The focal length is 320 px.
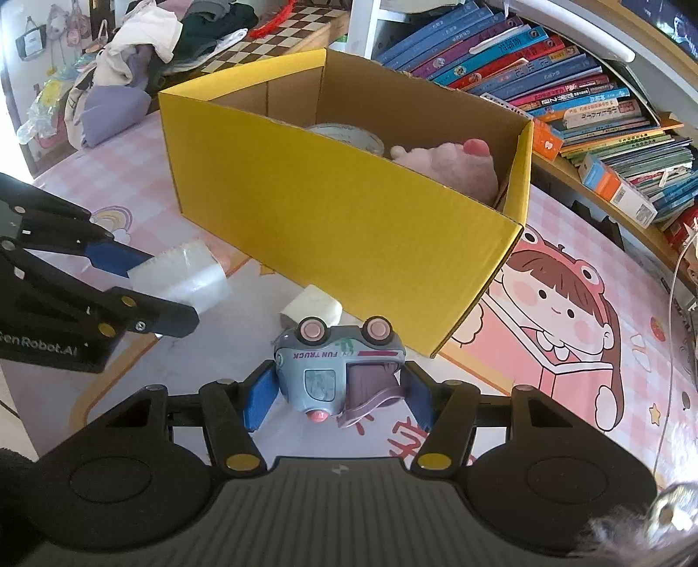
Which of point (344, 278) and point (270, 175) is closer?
point (270, 175)

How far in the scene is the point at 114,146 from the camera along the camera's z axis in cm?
34.0

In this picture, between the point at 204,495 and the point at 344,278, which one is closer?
the point at 204,495

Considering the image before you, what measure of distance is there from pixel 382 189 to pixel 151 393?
0.399ft

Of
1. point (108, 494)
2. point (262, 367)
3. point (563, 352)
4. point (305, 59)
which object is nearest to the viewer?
point (108, 494)

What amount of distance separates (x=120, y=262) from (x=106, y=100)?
0.383 metres

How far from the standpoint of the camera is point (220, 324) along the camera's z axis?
0.677 feet

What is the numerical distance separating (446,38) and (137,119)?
509 mm

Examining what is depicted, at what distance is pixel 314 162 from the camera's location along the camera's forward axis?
0.492ft

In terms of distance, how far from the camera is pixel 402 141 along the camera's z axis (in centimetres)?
32.5

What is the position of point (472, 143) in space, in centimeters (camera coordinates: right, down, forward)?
(11.1, -12.1, 23.3)

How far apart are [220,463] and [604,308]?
0.380 metres

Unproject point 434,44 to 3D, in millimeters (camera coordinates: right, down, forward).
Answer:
(166, -417, 420)

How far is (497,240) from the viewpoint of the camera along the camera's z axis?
4.96 inches

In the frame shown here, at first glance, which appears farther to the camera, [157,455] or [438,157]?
[438,157]

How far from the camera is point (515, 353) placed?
219mm

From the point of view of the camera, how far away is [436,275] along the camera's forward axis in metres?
0.158

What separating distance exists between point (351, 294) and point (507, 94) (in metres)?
0.464

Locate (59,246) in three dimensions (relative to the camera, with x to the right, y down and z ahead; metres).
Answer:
(-0.154, -0.024, 0.131)

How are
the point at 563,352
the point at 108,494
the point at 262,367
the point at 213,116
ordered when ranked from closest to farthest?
the point at 108,494 < the point at 262,367 < the point at 213,116 < the point at 563,352

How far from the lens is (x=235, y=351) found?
19.6cm

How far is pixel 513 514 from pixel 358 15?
579 millimetres

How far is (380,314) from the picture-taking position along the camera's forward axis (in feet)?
0.665
